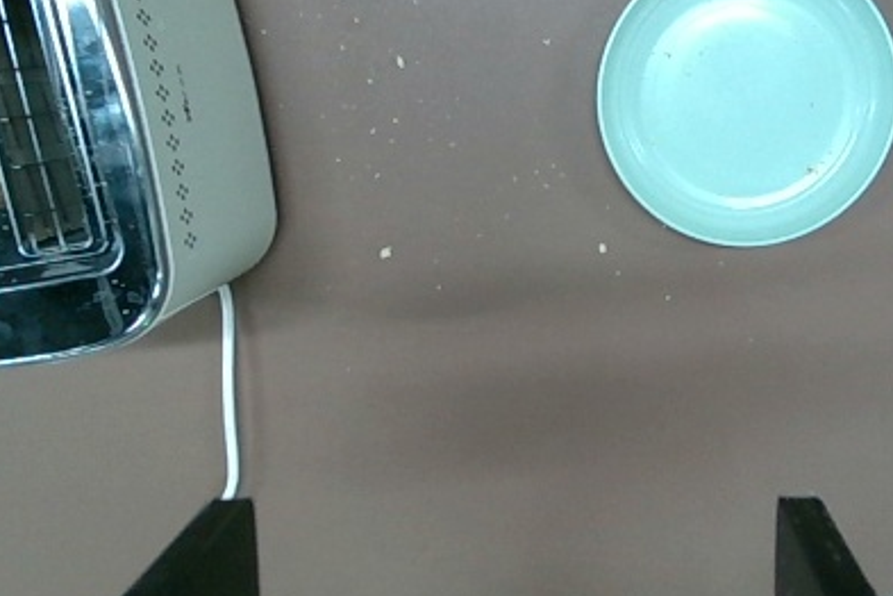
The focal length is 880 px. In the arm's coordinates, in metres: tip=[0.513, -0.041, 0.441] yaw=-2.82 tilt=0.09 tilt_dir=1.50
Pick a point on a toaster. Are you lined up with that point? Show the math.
Toaster: pixel (46, 119)
Spot straight below the gripper: (582, 164)
Error right in the image ≈ -0.263 m
Error up in the image ≈ 0.051 m
Image right, in the arm's axes = (cos(yaw), sin(yaw)) = (cos(-2.82), sin(-2.82)) = (-0.949, -0.316)
Image up, in the arm's axes = (-sin(yaw), cos(yaw)) = (0.316, -0.949)
Move = error right × image right + error up × image up = -0.263 × (-0.949, -0.316) + 0.051 × (0.316, -0.949) = (0.266, 0.035) m
Goal = tip + move = (0.513, -0.041) + (0.266, 0.035) = (0.779, -0.006) m
Length of the move = √(0.266² + 0.035²) = 0.268 m
Lined up (within 0.02 m)? 0.268 ≥ 0.02, so no
